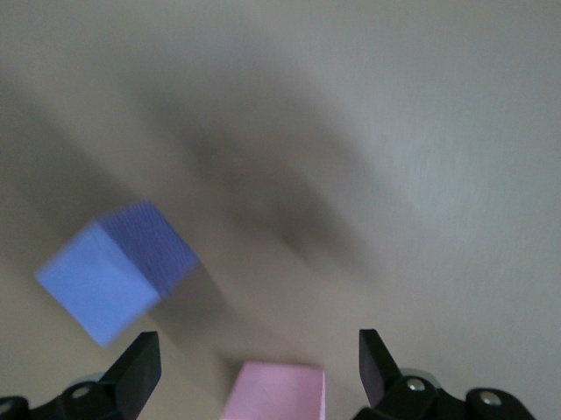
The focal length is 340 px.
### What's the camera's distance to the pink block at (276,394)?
About 23.2 centimetres.

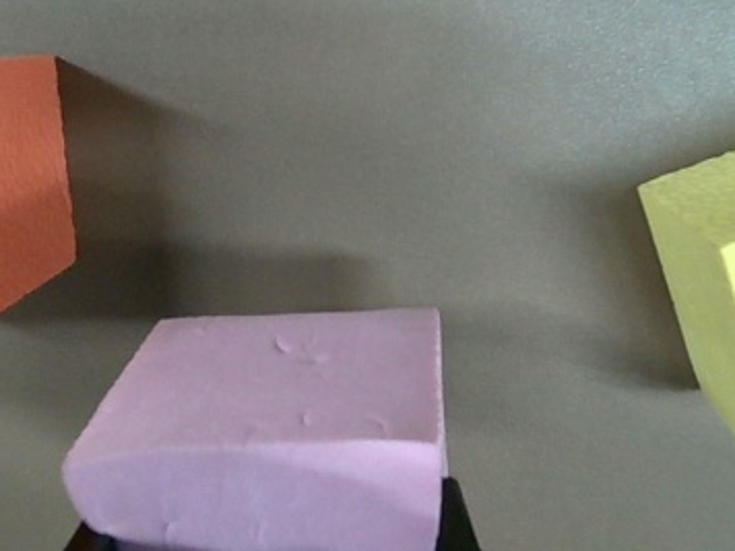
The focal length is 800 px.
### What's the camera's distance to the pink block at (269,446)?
About 12.8 centimetres.

